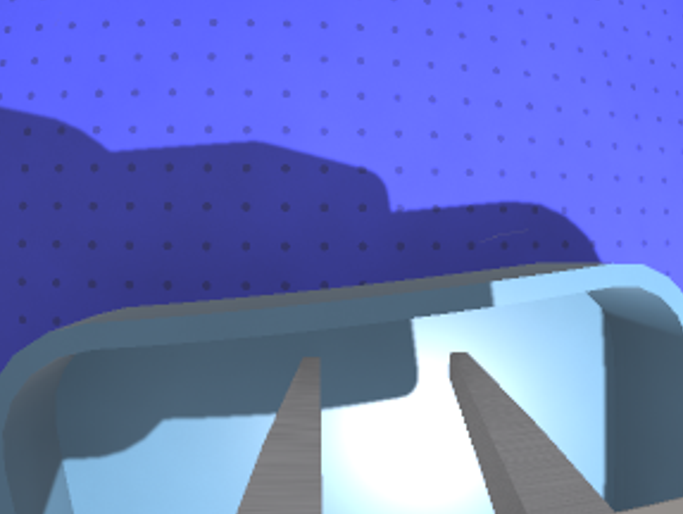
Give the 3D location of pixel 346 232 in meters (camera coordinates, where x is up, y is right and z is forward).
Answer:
(0.008, 0.002, 0.183)

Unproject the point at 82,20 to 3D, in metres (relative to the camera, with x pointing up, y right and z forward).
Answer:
(0.079, -0.088, 0.169)

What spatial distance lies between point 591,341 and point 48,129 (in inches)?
7.91

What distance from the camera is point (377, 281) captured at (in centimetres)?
18.5

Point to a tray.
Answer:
(381,403)

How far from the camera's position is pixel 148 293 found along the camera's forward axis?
17.4cm

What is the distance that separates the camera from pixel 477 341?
7.37 inches

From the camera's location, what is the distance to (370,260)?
0.605ft

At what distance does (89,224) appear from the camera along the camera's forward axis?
17.0 cm

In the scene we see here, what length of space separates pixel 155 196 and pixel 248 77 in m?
0.049

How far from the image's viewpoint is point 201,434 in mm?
173

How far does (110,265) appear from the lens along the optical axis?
17.2 cm

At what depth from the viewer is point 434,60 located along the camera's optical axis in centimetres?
18.8
